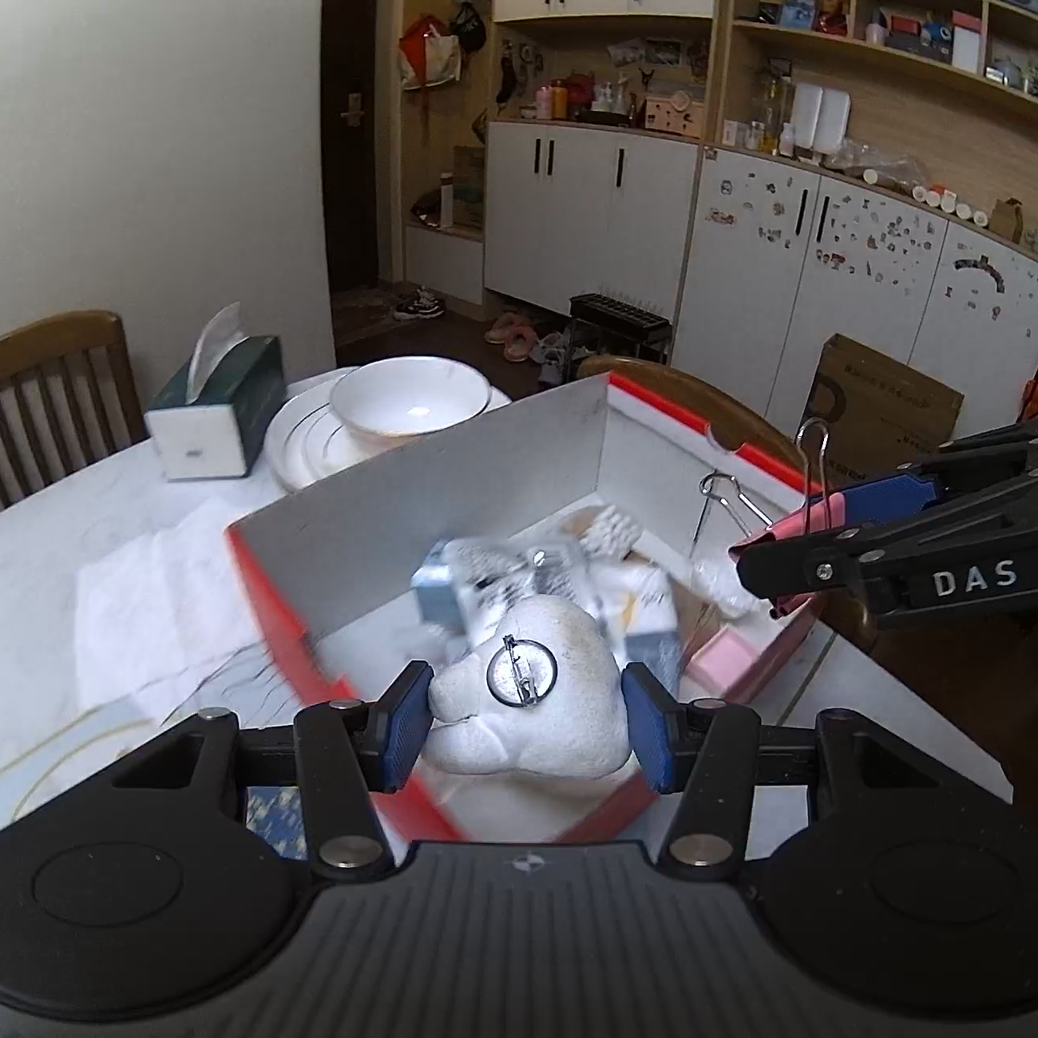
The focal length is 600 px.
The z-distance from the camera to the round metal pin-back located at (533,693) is 0.144 m.
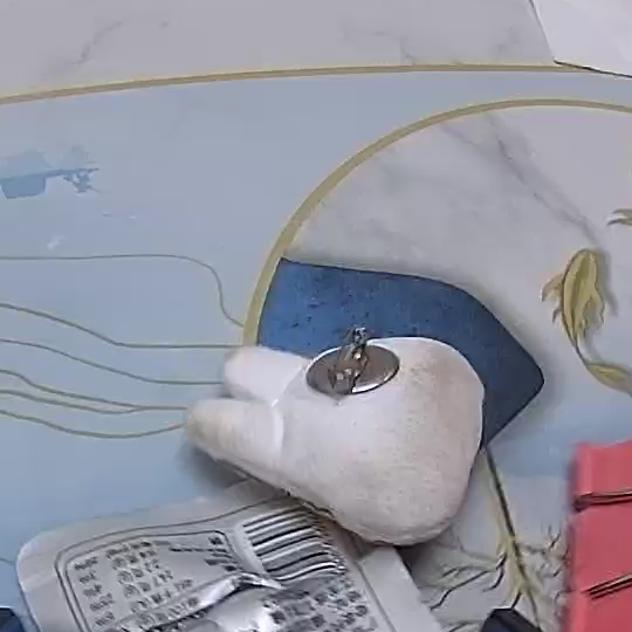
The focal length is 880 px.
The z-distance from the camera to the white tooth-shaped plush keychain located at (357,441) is 0.157 m.
